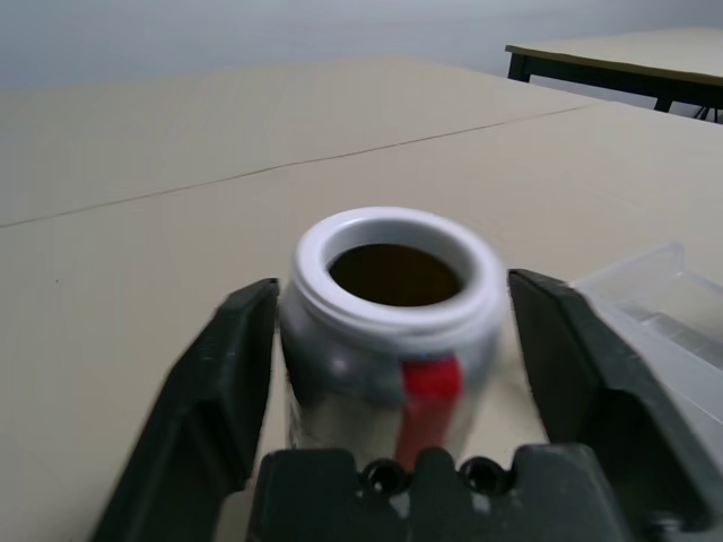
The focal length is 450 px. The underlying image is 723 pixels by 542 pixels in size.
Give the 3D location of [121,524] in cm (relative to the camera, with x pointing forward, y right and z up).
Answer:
(6.0, -3.3, -3.5)

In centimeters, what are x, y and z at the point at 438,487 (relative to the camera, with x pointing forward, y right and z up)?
(6.4, 1.1, -3.1)

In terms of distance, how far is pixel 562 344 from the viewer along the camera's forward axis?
93 millimetres

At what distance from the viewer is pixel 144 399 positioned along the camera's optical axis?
0.21 metres

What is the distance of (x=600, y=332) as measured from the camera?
0.09 meters

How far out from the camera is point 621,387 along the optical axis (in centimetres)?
7.7

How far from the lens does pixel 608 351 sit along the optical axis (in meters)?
0.08

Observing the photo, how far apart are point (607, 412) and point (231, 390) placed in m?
0.07

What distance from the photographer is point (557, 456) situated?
6.8 cm

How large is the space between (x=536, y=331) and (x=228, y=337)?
0.231 feet

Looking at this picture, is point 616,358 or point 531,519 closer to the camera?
point 531,519

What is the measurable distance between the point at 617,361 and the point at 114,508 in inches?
3.42

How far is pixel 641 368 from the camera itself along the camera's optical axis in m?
0.08

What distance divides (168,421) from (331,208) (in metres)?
0.31

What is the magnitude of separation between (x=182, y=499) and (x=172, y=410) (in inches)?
0.56

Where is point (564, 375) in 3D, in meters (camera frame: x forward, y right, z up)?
(0.092, 0.042, -0.021)

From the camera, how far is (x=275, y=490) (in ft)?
0.21

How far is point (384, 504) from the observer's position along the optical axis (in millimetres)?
62

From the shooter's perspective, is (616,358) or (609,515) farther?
(616,358)
